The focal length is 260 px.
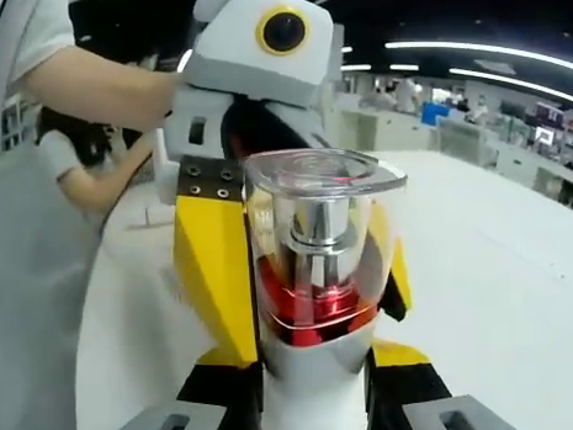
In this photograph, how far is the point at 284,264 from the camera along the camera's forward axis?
0.065 metres

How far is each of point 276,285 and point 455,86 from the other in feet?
20.052

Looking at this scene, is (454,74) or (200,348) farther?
(454,74)

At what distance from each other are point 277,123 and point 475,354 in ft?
0.815

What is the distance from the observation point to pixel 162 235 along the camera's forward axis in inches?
14.43

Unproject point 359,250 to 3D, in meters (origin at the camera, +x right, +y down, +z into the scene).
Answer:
(0.018, 0.009, 0.064)

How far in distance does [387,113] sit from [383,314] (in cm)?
323.4

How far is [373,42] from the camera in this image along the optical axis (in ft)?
14.812

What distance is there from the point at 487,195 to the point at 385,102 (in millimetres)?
4407

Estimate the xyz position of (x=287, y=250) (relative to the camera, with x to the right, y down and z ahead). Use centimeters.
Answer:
(0.0, 0.9, 6.4)

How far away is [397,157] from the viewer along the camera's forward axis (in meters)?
0.838

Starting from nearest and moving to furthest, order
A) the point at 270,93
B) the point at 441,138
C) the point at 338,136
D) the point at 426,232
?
the point at 270,93 < the point at 426,232 < the point at 441,138 < the point at 338,136

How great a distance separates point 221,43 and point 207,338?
0.220 meters

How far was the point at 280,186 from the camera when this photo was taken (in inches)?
2.40

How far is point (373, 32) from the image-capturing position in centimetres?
419.2

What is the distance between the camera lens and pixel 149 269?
29.4cm

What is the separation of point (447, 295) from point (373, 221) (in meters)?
0.251

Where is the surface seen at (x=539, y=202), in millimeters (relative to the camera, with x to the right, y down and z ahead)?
(760, -52, 516)

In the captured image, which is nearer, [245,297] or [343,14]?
[245,297]

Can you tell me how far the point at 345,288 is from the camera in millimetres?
66

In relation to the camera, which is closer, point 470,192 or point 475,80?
point 470,192

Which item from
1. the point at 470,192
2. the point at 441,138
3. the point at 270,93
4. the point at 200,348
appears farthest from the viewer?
the point at 441,138

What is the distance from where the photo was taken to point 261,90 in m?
0.138
